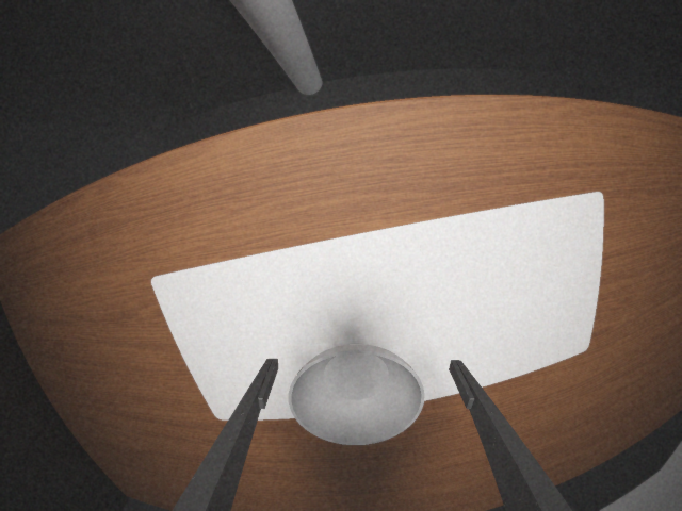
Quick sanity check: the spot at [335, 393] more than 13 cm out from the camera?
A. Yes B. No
A
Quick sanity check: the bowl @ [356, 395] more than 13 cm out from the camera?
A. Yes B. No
A
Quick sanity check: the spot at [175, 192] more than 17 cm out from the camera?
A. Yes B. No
A
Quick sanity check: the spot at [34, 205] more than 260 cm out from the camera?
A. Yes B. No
B
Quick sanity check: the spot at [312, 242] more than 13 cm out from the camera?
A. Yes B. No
A
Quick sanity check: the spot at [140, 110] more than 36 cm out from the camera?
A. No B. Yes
B
